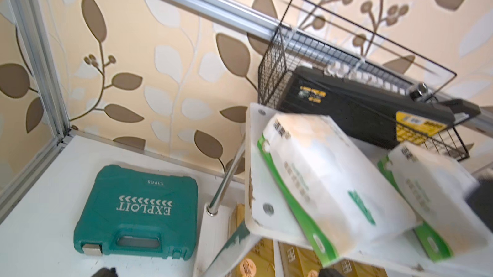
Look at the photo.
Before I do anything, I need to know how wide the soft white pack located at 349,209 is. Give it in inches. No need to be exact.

3

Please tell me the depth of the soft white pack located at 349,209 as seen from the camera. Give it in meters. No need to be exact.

0.16

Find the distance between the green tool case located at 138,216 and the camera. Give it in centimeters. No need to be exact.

46

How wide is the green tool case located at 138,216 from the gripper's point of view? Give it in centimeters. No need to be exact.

24

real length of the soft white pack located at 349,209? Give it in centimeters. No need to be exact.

13

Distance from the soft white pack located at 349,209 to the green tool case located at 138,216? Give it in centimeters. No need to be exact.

42

